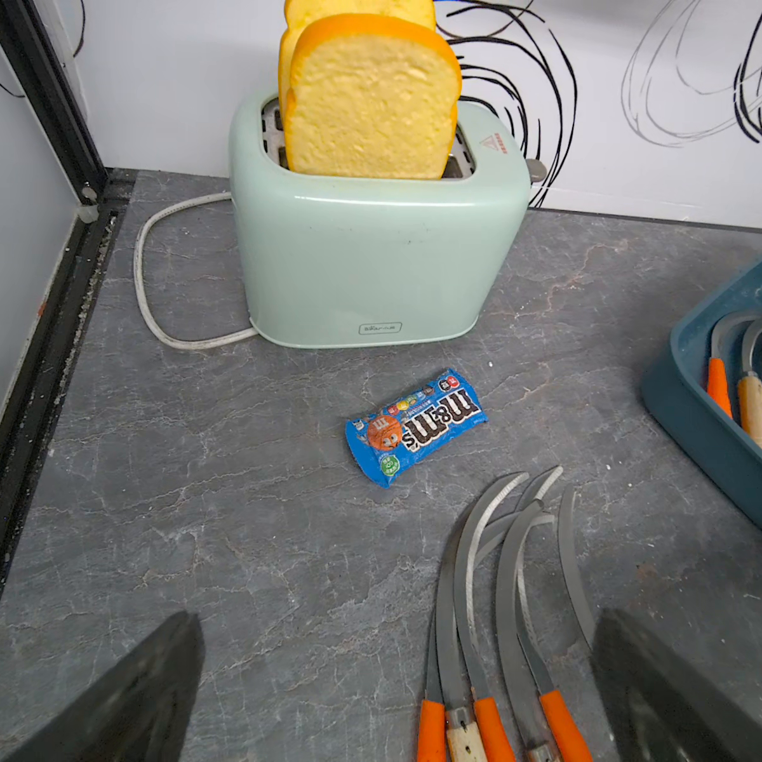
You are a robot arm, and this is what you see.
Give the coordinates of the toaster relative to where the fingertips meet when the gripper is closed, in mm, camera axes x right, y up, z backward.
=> -18, 135, -217
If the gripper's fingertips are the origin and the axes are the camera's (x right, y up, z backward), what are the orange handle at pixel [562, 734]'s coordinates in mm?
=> 111, -167, -188
